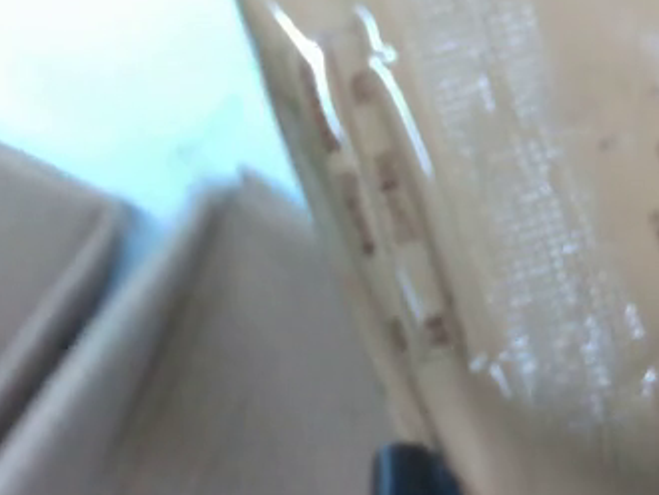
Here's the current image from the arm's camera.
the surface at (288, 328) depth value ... 10.8 inches
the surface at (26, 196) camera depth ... 11.8 inches
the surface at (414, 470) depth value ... 4.3 inches
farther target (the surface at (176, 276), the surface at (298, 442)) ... the surface at (298, 442)
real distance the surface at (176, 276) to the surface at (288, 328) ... 1.4 inches
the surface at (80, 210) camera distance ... 11.7 inches
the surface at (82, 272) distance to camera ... 10.3 inches
